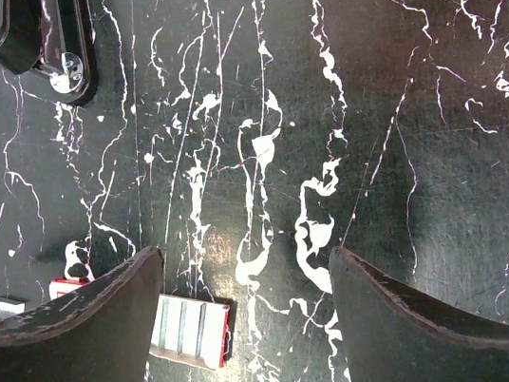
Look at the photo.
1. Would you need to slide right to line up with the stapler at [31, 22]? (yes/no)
No
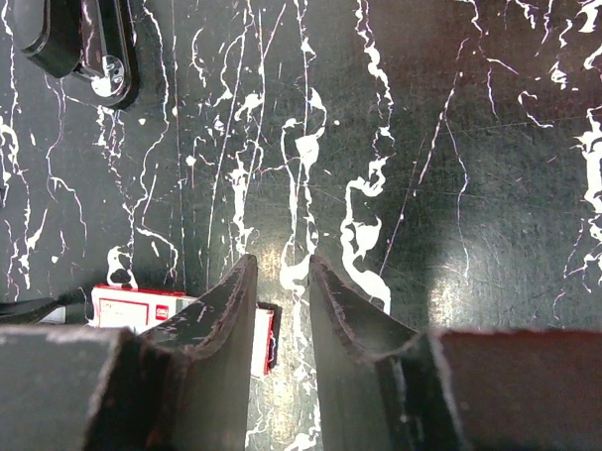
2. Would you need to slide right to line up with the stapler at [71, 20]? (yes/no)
No
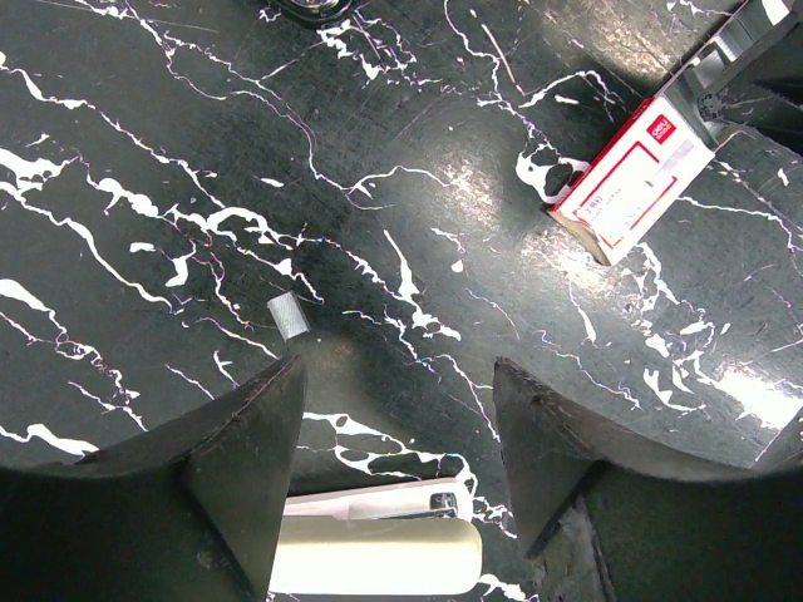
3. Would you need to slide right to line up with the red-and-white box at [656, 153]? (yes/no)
Yes
